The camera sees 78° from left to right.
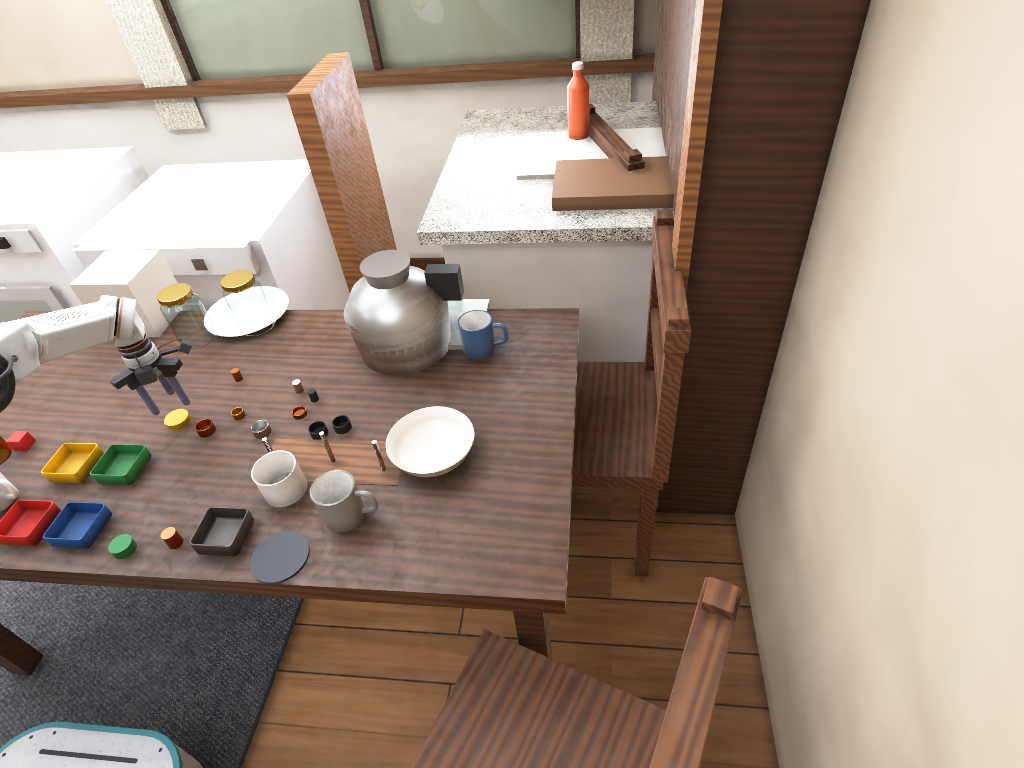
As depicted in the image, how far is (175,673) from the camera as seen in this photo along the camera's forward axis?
5.959 ft

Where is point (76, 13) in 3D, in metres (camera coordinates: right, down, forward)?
(-1.829, -1.556, 2.645)

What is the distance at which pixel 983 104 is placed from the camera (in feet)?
2.433

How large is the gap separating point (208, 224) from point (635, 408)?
60.22 inches

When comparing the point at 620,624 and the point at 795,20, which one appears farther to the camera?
the point at 620,624

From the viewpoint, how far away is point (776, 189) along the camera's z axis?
51.05 inches

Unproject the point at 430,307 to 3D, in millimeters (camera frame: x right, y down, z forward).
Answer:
(-195, -183, 1506)

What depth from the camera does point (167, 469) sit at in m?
1.409

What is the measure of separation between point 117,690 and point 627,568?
1522 millimetres

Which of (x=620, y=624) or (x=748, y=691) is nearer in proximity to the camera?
(x=748, y=691)

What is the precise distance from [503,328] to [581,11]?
5.024ft

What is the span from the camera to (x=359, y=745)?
165.4cm

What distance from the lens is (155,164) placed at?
3.024 m

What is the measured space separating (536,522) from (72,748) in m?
1.239

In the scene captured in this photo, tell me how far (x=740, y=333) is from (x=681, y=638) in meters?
0.880

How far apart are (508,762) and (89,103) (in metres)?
3.218

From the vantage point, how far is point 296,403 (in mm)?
1531

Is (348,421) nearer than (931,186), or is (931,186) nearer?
(931,186)

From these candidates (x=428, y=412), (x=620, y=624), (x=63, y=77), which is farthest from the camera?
(x=63, y=77)

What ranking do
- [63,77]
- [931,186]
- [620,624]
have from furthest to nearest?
[63,77] > [620,624] > [931,186]

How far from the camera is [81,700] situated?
1783mm

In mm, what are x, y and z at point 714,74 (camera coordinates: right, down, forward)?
(373, -570, 1160)

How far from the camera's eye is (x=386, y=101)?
270.0 cm
